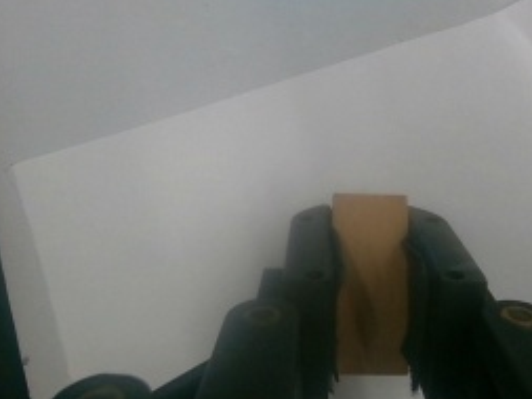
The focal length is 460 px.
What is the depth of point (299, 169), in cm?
11.5
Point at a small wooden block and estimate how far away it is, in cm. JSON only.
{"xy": [369, 217], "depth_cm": 9.2}
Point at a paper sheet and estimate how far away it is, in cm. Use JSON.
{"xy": [457, 120], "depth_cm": 11.9}
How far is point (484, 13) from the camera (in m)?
0.125
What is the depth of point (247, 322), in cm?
7.1
